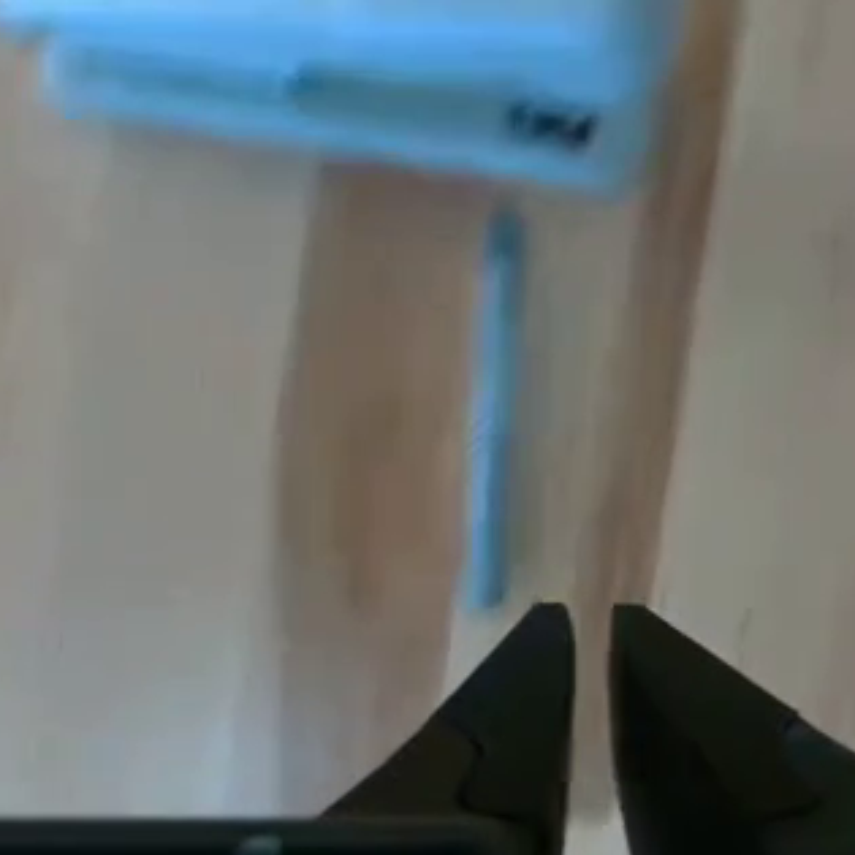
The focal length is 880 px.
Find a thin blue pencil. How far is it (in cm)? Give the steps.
Location: (506, 248)
Endpoints: (482, 610), (505, 211)
Span in the image = sqrt((505 - 482)**2 + (610 - 211)**2) = 400 px
Actual span ~ 8.7 cm
Distance = focal length * actual span / span in the image = 880 * 8.7 / 400 = 19.1 cm
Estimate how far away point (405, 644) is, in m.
0.19
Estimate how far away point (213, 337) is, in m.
0.18
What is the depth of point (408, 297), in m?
0.19
